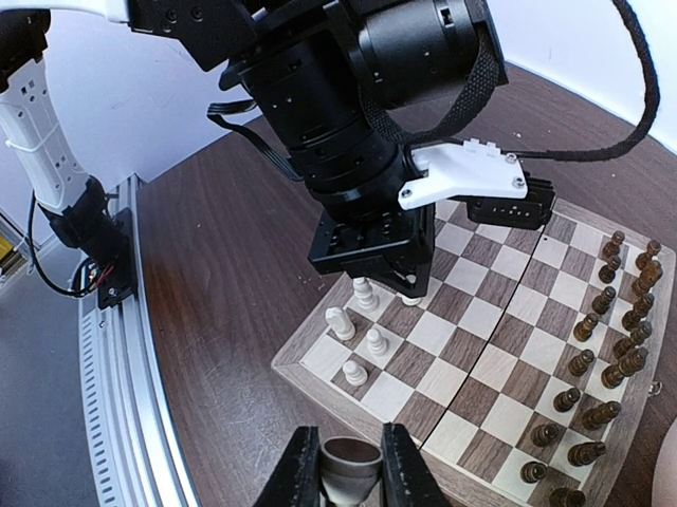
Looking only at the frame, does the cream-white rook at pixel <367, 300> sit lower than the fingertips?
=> No.
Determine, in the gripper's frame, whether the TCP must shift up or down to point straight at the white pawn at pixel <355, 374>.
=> In the gripper's own frame, the vertical direction toward the white pawn at pixel <355, 374> is down.
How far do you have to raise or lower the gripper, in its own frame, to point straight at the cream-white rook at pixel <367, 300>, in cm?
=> The up/down move of the end effector in its own frame that lines it up with the cream-white rook at pixel <367, 300> is 6.9 centimeters down.
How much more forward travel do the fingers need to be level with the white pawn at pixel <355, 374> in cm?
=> Roughly 13.4 centimeters ahead of the tips.
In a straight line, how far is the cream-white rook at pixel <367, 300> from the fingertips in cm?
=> Around 20.4 centimeters to the cream-white rook at pixel <367, 300>.
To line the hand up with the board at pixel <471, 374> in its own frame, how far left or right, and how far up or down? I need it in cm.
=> The alignment correction needed for the board at pixel <471, 374> in the end effector's frame is 9.3 centimeters right and 9.7 centimeters down.
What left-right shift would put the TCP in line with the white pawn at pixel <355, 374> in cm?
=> For the white pawn at pixel <355, 374>: 0.7 centimeters right.
